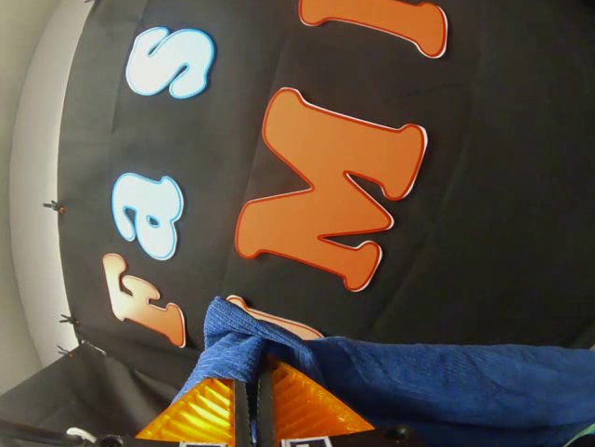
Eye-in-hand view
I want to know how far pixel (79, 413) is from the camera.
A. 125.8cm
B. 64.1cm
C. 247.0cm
B

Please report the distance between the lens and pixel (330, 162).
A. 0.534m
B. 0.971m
A

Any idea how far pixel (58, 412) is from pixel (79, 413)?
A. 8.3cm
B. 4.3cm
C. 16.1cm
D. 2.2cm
A

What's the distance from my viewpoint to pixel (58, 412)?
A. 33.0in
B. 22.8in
B

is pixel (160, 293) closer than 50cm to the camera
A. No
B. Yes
A

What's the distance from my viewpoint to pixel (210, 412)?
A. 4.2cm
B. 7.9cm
B

